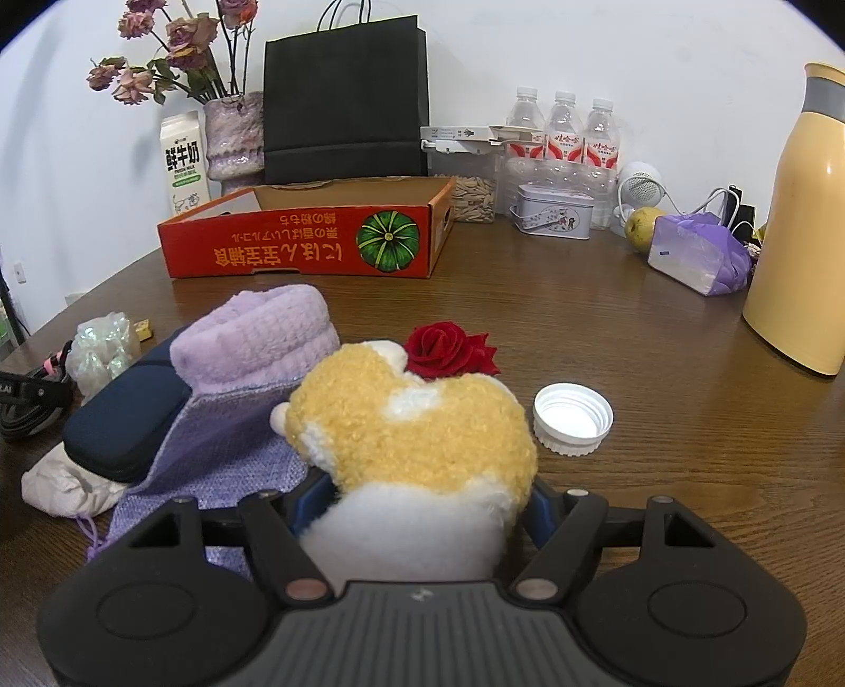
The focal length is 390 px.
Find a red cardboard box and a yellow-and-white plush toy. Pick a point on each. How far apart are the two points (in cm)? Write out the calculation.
Red cardboard box: at (376, 228), depth ≈ 33.0 cm
Yellow-and-white plush toy: at (432, 466), depth ≈ 10.3 cm
Difference across the image ≈ 16.6 cm
Depth difference = 33.0 - 10.3 = 22.7 cm
Distance = sqrt(difference across the image^2 + depth difference^2) = sqrt(16.6^2 + 22.7^2) = 28.1 cm
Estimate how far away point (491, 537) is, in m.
0.097
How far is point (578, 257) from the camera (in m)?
0.432
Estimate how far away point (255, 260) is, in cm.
36.9
